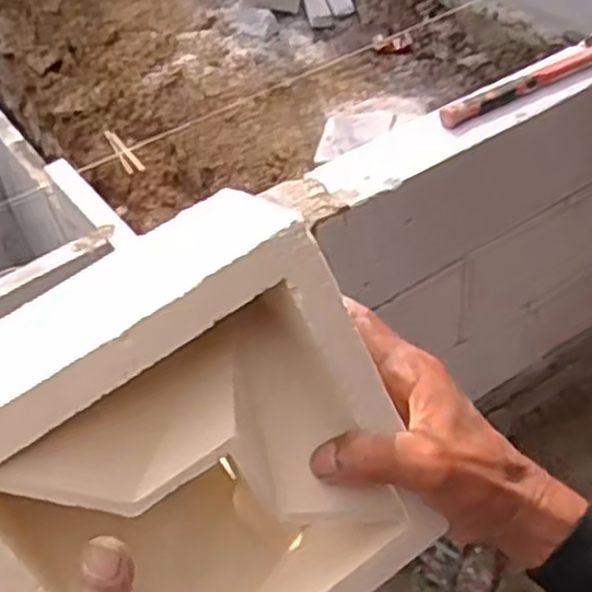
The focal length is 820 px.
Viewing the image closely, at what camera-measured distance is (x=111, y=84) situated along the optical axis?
2.51 metres

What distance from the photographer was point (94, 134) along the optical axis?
2497 mm

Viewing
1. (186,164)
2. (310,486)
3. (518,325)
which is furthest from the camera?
(186,164)

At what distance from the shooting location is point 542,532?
40.6 centimetres

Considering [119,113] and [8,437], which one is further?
[119,113]

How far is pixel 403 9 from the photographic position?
2373mm

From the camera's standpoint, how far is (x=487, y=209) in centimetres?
119.5

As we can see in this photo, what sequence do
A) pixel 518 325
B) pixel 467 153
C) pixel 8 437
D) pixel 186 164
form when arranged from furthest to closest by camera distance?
pixel 186 164 → pixel 518 325 → pixel 467 153 → pixel 8 437

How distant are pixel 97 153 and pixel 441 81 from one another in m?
1.02

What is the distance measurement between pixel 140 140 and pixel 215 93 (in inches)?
10.54

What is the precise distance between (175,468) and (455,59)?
6.822 feet

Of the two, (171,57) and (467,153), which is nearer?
(467,153)

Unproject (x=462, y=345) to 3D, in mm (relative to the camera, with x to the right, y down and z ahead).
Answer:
(269, 80, 1305)

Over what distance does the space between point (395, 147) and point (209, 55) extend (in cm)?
148.2

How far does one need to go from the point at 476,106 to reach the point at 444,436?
761 millimetres

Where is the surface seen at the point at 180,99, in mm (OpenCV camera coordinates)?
(-326, -554, 2363)

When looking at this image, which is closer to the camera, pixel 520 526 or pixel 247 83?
pixel 520 526

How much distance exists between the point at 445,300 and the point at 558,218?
0.733 feet

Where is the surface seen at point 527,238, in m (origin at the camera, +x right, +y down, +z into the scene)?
(0.364, -0.090, 1.273)

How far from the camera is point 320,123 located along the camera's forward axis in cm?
218.6

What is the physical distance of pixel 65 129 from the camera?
8.566 feet

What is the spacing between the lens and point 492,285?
1.28 metres

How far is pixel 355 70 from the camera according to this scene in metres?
2.28
